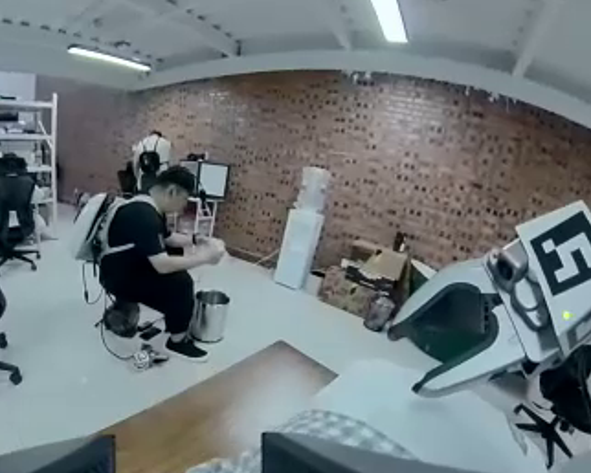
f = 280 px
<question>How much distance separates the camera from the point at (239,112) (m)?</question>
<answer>Approximately 3.454 meters.</answer>
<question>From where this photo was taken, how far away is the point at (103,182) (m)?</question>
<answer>It's 4.409 meters away.</answer>
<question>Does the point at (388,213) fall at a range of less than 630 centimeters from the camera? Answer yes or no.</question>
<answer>yes</answer>
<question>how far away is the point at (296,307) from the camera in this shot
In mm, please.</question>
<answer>It's about 2566 millimeters away.</answer>
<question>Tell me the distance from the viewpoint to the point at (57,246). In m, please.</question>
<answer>2.436 meters or so.</answer>
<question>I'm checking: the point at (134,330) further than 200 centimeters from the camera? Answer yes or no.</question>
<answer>no</answer>
